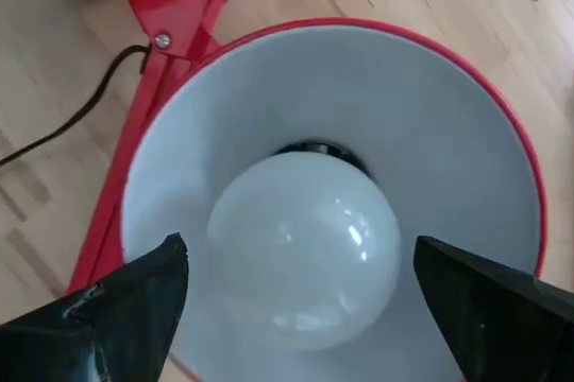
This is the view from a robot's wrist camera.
[request] how far from the lightbulb at column 304, row 249 are the gripper tips right now
Give it in millimeters.
[reply] Roughly 8 millimeters
